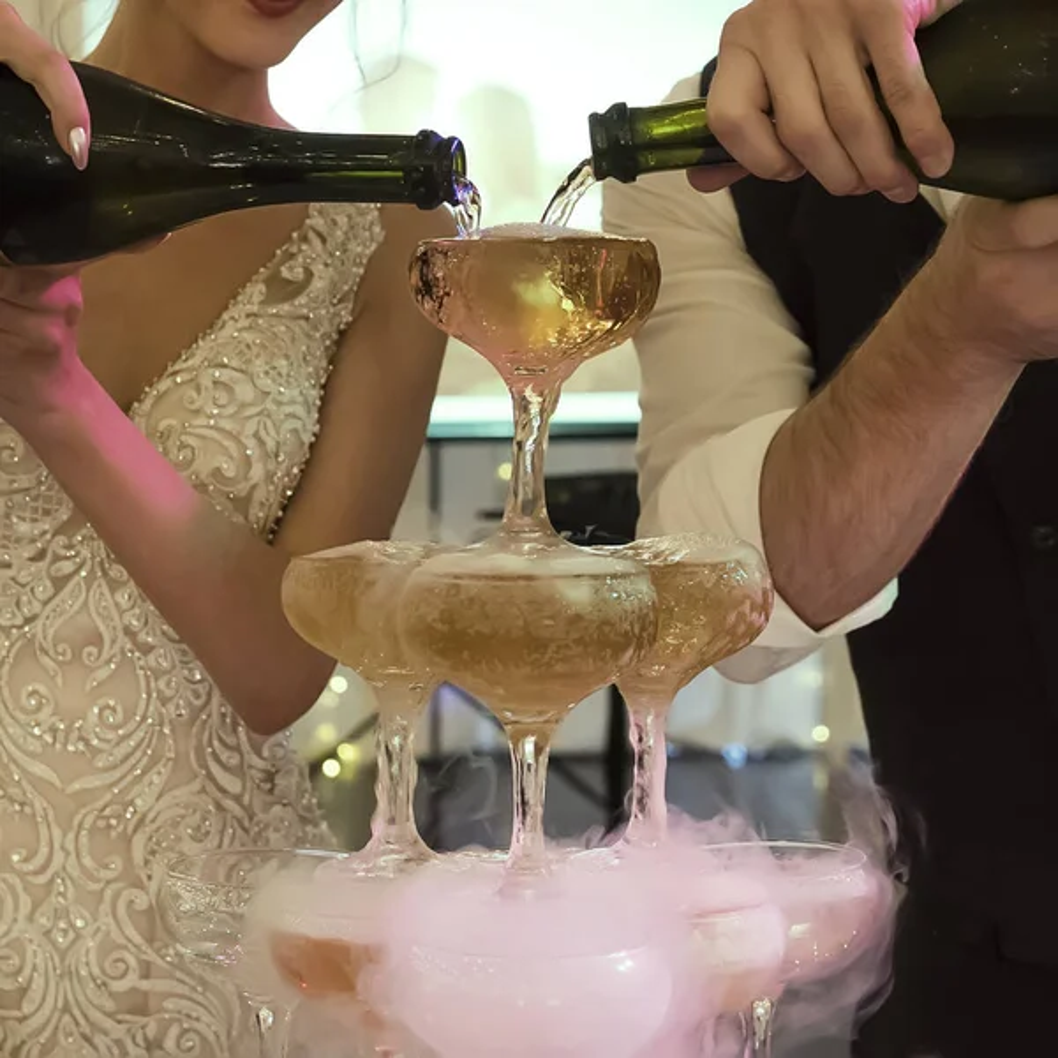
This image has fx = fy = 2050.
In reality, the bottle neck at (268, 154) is 3 cm wide.
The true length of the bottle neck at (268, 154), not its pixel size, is 14 cm.
